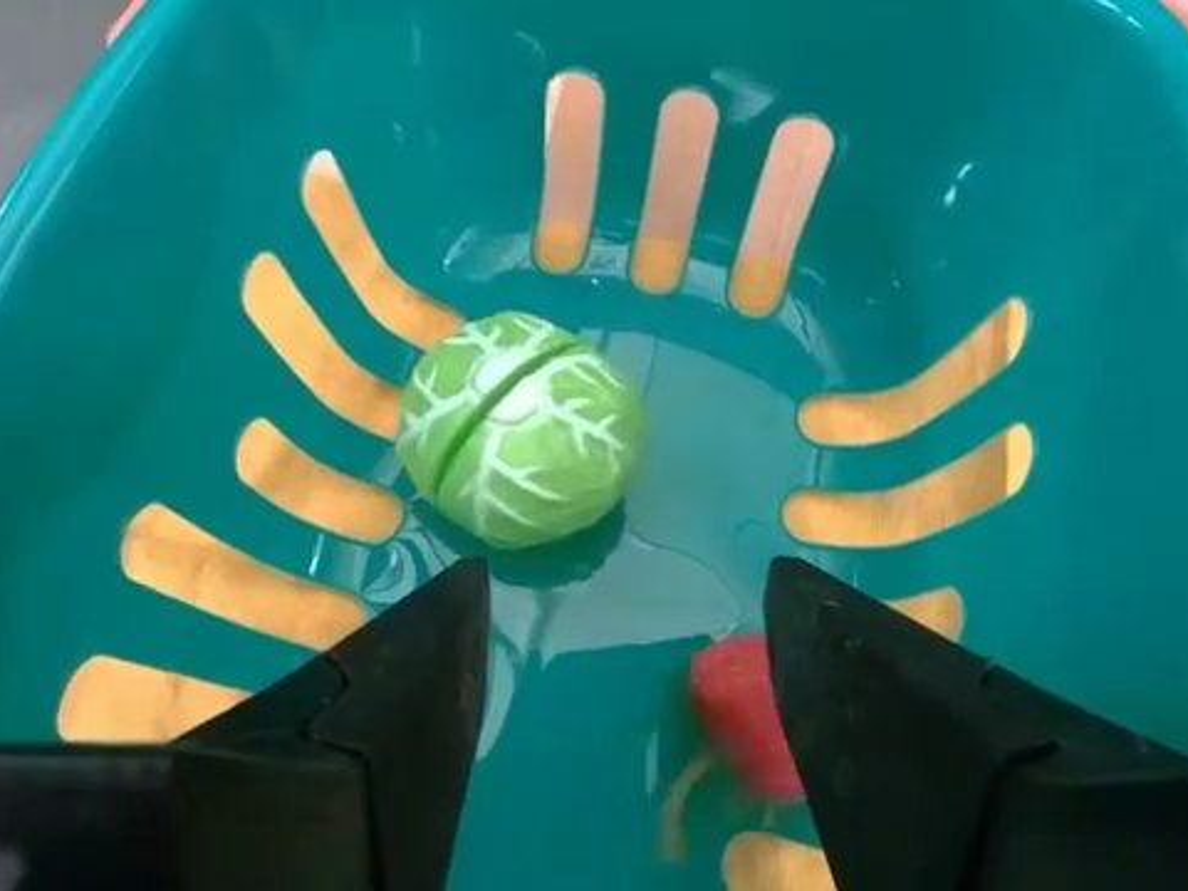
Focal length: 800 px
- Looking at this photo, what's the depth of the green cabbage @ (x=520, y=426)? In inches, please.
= 5.7
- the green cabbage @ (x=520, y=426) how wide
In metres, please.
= 0.047
